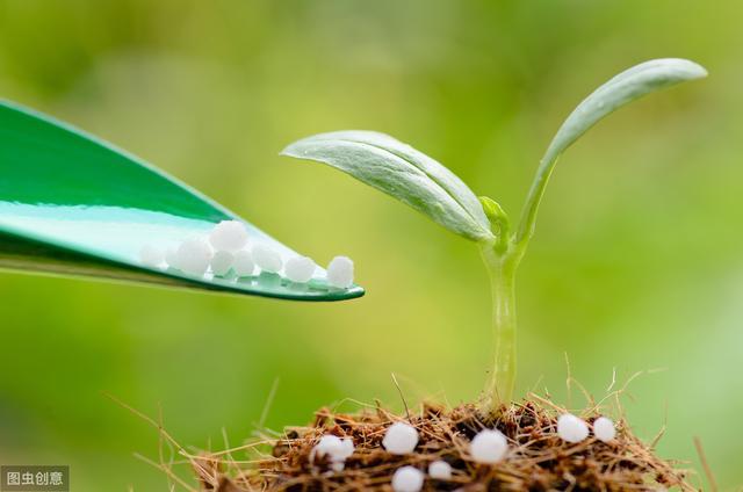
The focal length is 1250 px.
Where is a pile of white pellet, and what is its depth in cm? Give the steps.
Location: (239, 258)
Edge pixels: (142, 248), (351, 269)
Span in pixels = √((351 - 142)² + (269 - 248)²) = 210 px
True span ≈ 2.1 cm
Depth = focal length × true span / span in pixels = 1250 × 2.1 / 210 = 12.5 cm
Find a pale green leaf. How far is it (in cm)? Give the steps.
Location: (399, 176)
Edge pixels: (295, 142), (488, 221)
Span in pixels = √((488 - 295)² + (221 - 142)²) = 209 px
True span ≈ 2.2 cm
Depth = focal length × true span / span in pixels = 1250 × 2.2 / 209 = 13.2 cm
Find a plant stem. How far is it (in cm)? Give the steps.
Location: (502, 325)
Edge pixels: (493, 411), (509, 245)
Span in pixels = √((509 - 493)² + (411 - 245)²) = 167 px
True span ≈ 1.8 cm
Depth = focal length × true span / span in pixels = 1250 × 1.8 / 167 = 13.5 cm
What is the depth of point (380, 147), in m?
0.138
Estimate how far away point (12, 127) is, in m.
0.146
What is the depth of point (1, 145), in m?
0.143
